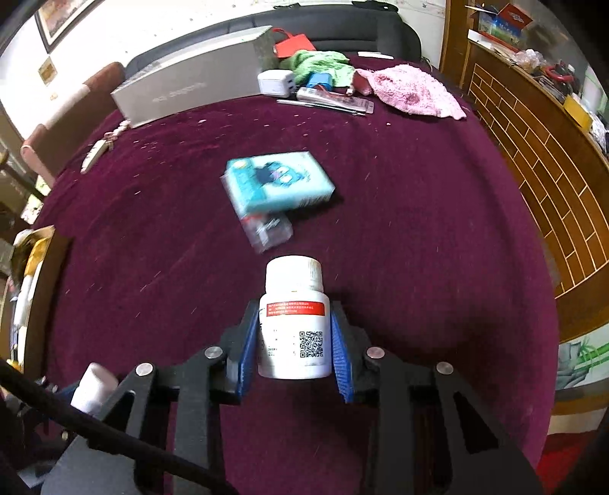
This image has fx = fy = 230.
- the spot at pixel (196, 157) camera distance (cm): 25
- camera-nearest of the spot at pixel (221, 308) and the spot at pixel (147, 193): spot at pixel (221, 308)
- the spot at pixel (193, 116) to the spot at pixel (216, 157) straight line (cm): 14
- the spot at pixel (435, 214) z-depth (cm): 17
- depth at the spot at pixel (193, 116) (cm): 31
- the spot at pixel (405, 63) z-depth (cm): 34
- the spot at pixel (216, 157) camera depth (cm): 24
